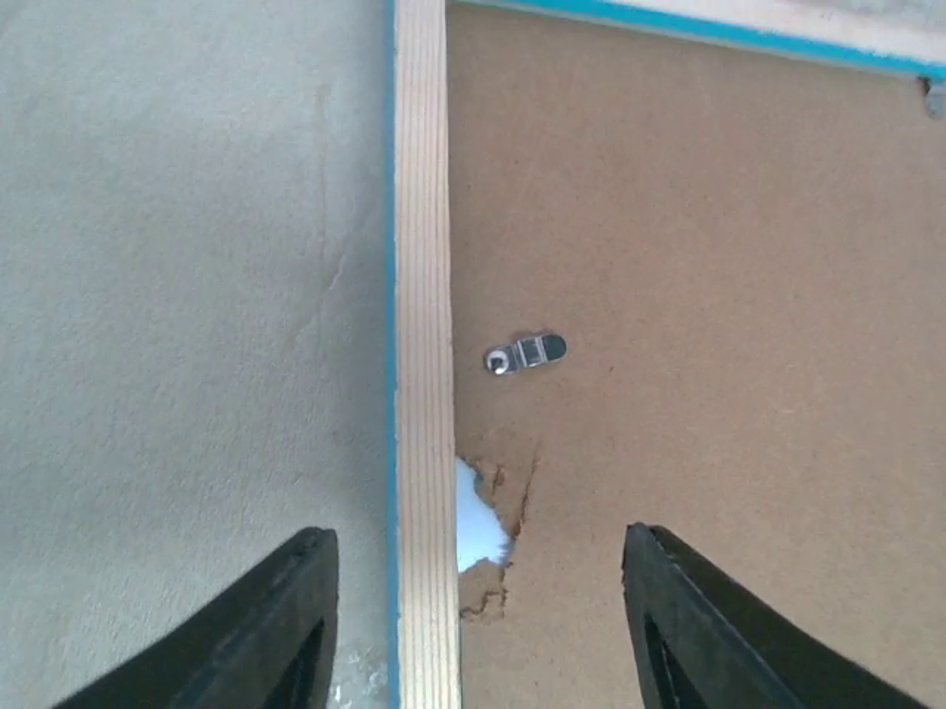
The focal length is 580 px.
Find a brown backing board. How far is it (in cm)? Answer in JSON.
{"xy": [720, 217], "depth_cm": 19.7}
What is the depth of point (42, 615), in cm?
13.1
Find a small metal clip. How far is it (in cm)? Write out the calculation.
Location: (534, 350)
Endpoints: (485, 364), (563, 343)
Size in pixels = √((563 - 485)² + (364 - 343)²) = 81 px
Real size ≈ 2.4 cm
Depth = focal length · real size / size in pixels = 580 · 2.4 / 81 = 17.2 cm
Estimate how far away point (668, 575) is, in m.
0.078
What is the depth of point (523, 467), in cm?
16.3
